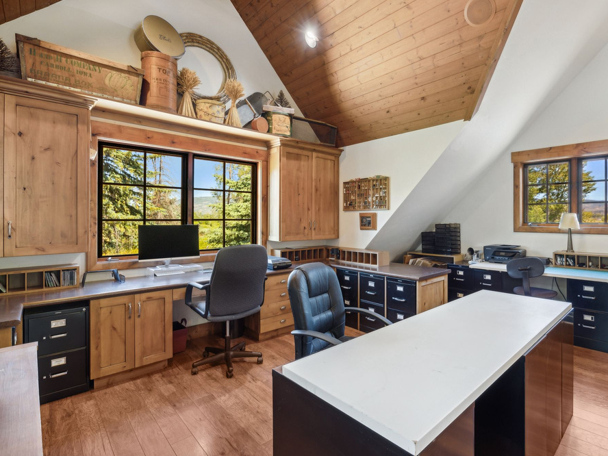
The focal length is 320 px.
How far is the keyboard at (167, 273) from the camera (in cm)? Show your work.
Edges: (153, 273), (185, 272)
Real size ≈ 32.0 cm
Size in pixels = √((185 − 153)² + (273 − 272)²) = 32 px
Depth = focal length × real size / size in pixels = 320 × 32.0 / 32 = 320.0 cm
